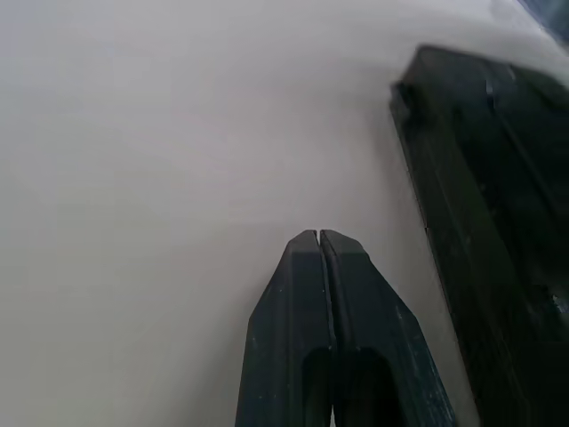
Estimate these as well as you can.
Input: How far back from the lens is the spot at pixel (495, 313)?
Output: Approximately 8.7 centimeters.
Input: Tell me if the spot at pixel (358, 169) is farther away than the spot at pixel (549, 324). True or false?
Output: True.
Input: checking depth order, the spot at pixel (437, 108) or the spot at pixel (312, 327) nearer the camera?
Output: The spot at pixel (312, 327).
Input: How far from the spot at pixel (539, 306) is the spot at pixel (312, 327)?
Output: Approximately 6.2 centimeters.
